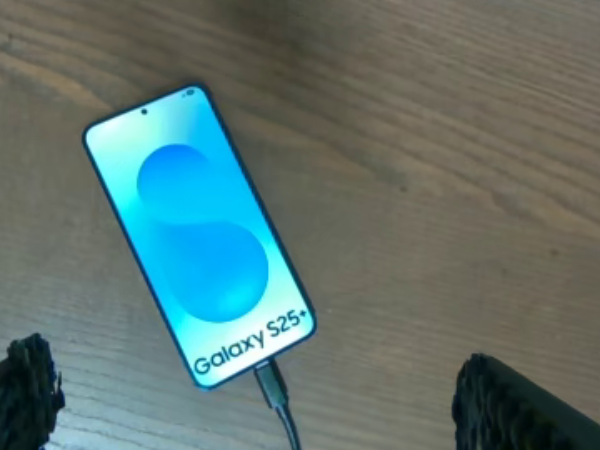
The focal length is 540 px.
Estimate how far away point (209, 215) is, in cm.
30.2
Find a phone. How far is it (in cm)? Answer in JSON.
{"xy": [202, 235], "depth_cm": 30.0}
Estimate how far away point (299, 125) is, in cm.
33.0
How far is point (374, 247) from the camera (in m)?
0.327
